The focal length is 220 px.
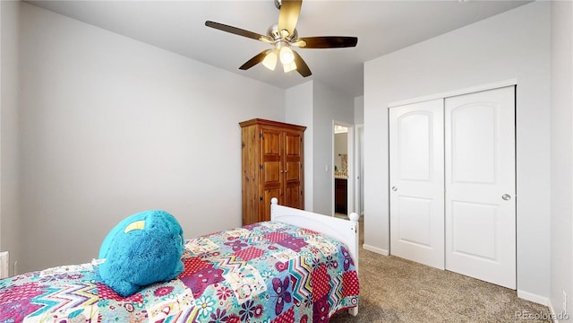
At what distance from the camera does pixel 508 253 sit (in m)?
2.07

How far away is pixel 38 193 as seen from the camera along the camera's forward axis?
198 cm

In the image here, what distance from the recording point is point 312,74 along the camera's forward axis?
3.46 m

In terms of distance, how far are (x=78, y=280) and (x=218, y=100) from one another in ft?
8.70

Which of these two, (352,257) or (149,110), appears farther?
(149,110)

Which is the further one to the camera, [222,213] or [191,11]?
[222,213]

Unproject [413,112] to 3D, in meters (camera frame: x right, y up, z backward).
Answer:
(1.55, 0.60, -2.66)

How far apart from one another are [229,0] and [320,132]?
2474mm

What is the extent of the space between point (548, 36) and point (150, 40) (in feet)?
12.8

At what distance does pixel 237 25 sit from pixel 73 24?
160cm

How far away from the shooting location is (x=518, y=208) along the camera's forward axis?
2004mm

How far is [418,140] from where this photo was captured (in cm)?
263

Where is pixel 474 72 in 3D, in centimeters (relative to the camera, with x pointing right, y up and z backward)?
(193, 91, -223)

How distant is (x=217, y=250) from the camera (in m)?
1.54

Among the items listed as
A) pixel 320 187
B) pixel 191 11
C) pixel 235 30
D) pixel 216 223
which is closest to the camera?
pixel 235 30

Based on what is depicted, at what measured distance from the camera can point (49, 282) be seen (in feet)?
3.30

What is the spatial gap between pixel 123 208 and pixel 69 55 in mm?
1613

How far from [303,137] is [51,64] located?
3140 mm

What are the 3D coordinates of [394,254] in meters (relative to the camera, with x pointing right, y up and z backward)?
(1.40, -1.20, -2.83)

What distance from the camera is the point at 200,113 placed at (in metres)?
3.05

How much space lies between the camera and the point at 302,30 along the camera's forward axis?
2311 mm

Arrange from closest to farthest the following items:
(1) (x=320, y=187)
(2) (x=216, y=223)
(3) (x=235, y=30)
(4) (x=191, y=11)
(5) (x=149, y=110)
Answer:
(3) (x=235, y=30), (4) (x=191, y=11), (5) (x=149, y=110), (2) (x=216, y=223), (1) (x=320, y=187)

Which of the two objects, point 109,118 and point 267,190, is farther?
point 267,190
